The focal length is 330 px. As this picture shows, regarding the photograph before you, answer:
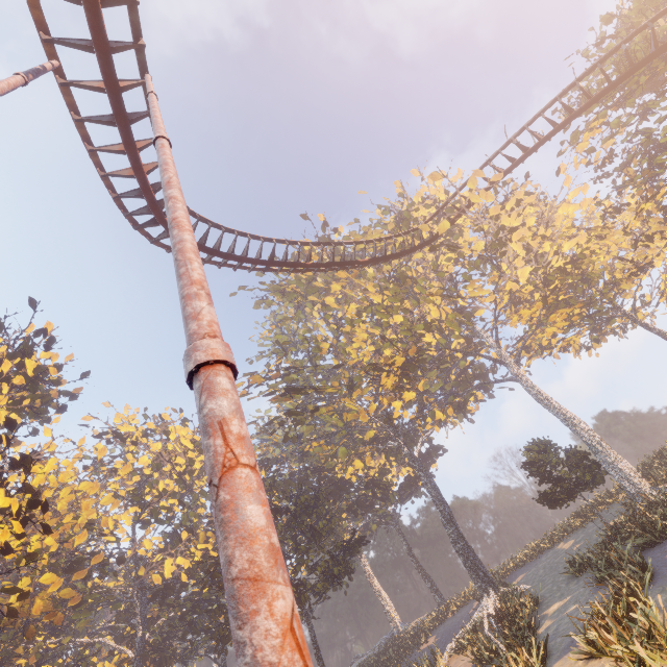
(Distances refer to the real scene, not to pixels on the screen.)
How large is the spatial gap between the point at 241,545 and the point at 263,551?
2.3 inches

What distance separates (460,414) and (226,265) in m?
31.9

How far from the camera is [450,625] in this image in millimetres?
29906

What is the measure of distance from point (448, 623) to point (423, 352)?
25436 mm

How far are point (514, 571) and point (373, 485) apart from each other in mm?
15020

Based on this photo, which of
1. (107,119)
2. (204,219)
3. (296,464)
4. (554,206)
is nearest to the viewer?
(107,119)

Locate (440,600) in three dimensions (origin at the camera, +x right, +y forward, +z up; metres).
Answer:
(12.01, 37.50, -30.06)

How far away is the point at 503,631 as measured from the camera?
16.3m

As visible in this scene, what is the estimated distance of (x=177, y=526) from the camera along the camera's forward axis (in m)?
33.2

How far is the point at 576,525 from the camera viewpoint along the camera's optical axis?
89.1 ft

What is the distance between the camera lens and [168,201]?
260 centimetres

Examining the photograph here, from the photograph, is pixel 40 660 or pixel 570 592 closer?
pixel 570 592

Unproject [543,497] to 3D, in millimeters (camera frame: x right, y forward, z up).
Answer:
(14325, 22750, -11197)

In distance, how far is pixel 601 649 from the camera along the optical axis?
32.1 ft

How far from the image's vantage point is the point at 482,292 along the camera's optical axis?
26.2m

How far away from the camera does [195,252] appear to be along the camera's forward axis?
6.69 ft

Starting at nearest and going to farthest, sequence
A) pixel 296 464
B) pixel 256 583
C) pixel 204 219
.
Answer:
pixel 256 583, pixel 204 219, pixel 296 464

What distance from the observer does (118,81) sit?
29.1 ft

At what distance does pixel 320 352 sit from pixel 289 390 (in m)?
6.74

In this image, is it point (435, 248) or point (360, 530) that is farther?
point (360, 530)

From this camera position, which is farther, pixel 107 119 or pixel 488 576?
pixel 488 576

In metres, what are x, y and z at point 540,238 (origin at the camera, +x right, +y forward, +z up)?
(16.83, 27.12, 7.76)

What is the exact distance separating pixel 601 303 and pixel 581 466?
479 inches
